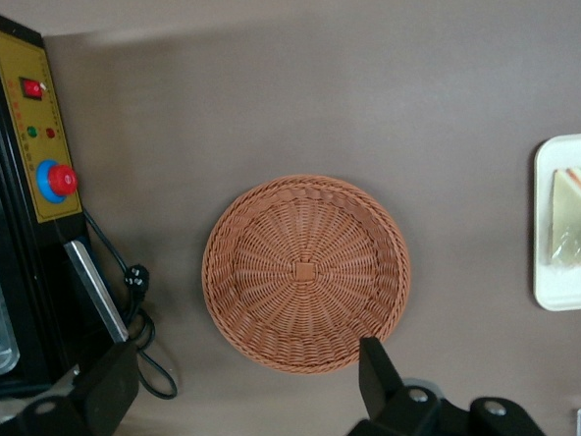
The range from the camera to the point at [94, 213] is 23.1 inches.
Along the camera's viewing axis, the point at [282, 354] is 22.8 inches out.
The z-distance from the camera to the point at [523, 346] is 23.7 inches.
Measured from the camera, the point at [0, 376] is 19.7 inches away.
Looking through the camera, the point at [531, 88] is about 20.9 inches away.
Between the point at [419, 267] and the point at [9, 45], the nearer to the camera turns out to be the point at [9, 45].
